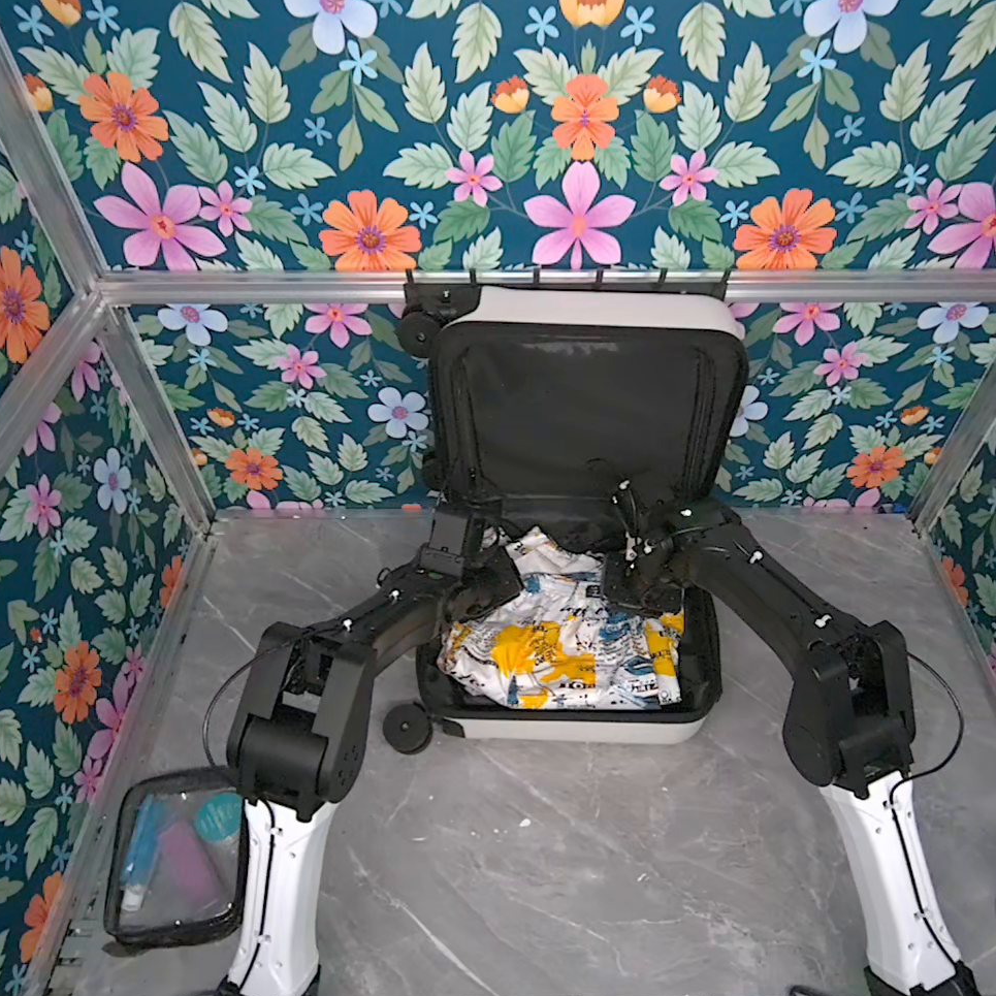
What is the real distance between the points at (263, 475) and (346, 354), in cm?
27.9
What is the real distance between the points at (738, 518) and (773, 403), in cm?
41.9
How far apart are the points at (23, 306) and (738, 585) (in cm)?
82.9
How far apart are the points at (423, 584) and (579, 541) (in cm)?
37.1
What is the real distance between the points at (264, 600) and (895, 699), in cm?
85.4
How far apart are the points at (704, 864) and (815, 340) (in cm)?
69.9
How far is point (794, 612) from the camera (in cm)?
65.4
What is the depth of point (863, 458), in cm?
117.9
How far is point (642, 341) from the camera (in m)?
0.865
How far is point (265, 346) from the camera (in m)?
1.020
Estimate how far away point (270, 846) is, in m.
0.603
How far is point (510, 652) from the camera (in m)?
0.939
